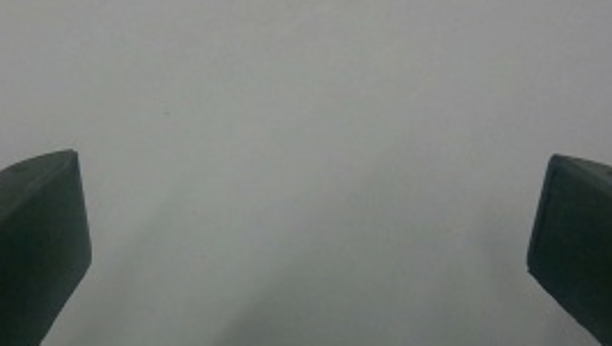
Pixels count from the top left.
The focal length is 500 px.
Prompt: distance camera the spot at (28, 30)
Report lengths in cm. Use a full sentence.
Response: Seen from the camera, the spot at (28, 30) lies at a depth of 21.2 cm.

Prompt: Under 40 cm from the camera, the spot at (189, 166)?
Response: Yes.

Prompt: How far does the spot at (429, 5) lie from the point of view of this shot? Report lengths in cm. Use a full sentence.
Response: Relative to the camera, the spot at (429, 5) sits at a depth of 18.1 cm.

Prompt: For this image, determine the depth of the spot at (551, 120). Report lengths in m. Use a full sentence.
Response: The camera sees the spot at (551, 120) at a depth of 0.143 m.

